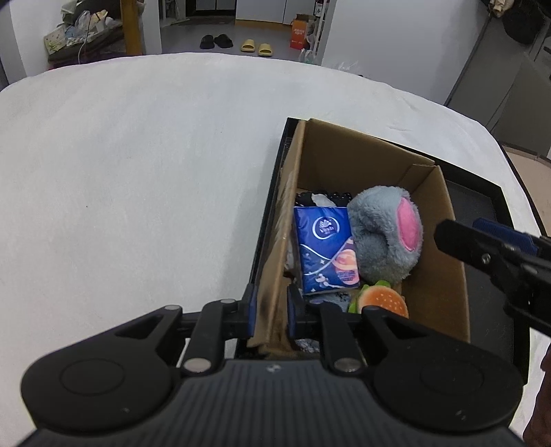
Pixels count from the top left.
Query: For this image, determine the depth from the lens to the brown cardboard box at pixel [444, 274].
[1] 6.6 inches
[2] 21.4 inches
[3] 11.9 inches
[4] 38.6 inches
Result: [1]
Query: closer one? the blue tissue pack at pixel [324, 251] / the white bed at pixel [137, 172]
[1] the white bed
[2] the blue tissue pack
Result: [2]
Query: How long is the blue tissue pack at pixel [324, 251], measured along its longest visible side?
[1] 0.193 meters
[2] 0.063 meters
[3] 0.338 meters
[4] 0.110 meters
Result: [2]
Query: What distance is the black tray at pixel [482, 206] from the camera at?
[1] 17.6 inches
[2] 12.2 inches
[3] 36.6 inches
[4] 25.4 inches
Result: [2]
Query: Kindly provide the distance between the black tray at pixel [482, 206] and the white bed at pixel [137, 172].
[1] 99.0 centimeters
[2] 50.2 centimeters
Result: [2]
